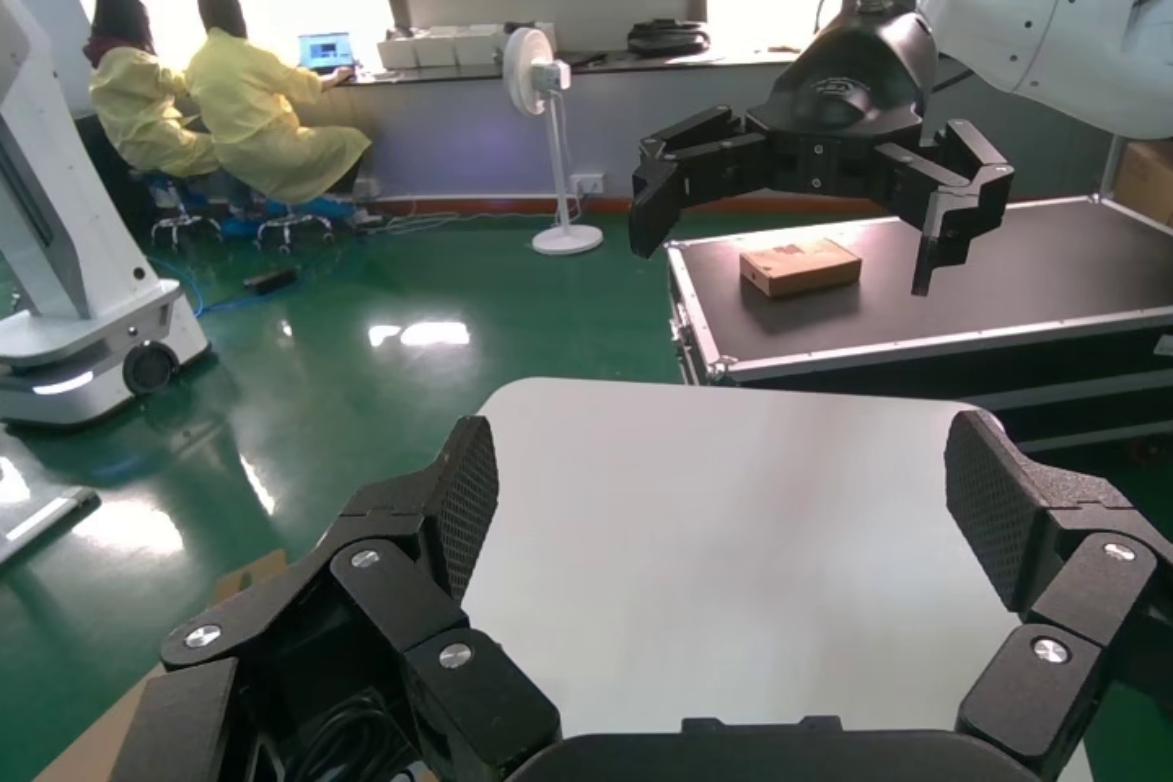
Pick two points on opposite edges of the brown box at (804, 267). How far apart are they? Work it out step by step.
True span ≈ 27.0 cm
Endpoints: (745, 277), (860, 258)
Span in pixels = √((860 - 745)² + (277 - 258)²) = 117 px
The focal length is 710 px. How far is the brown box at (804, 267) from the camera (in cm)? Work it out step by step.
Depth = focal length × true span / span in pixels = 710 × 27.0 / 117 = 163.8 cm
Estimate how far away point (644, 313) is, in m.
2.890
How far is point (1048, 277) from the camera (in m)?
1.632
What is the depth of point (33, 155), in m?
2.076
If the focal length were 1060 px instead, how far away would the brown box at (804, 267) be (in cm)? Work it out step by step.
Depth = focal length × true span / span in pixels = 1060 × 27.0 / 117 = 244.6 cm
